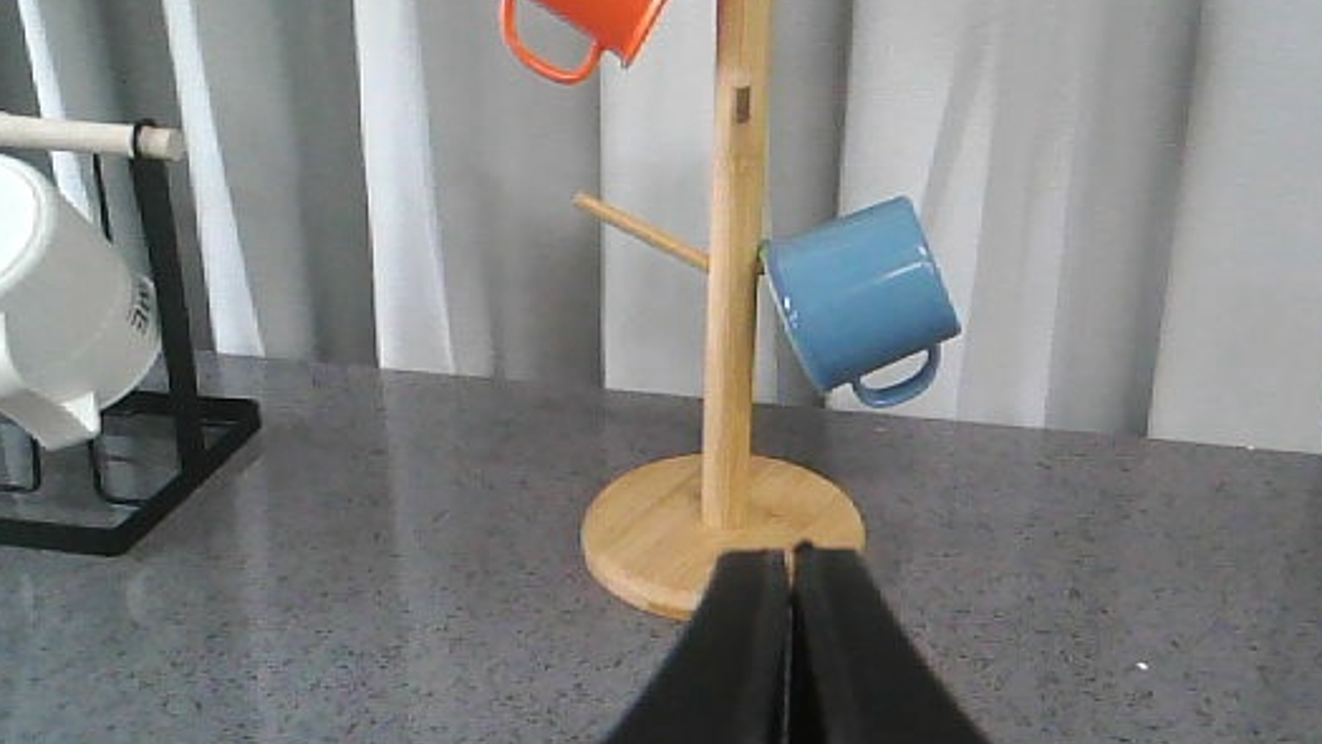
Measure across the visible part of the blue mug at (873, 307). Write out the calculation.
True size ≈ 6.7 cm
Edge pixels: (790, 338), (941, 282)
Size in pixels = √((941 − 790)² + (338 − 282)²) = 161 px
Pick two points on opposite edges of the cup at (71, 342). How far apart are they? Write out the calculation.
True size ≈ 9.9 cm
Edge pixels: (71, 205), (71, 442)
Size in pixels = 442 − 205 = 237 px
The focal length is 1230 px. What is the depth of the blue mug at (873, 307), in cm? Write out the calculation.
Distance = focal length × true size / size in pixels = 1230 × 6.7 / 161 = 51.2 cm
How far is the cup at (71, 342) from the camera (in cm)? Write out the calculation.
Distance = focal length × true size / size in pixels = 1230 × 9.9 / 237 = 51.4 cm
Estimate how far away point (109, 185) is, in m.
0.601
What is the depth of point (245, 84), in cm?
69.9
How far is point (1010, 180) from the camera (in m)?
0.650
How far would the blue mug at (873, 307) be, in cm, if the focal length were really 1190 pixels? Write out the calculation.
Distance = focal length × true size / size in pixels = 1190 × 6.7 / 161 = 49.5 cm
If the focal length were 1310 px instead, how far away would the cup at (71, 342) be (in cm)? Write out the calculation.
Distance = focal length × true size / size in pixels = 1310 × 9.9 / 237 = 54.7 cm
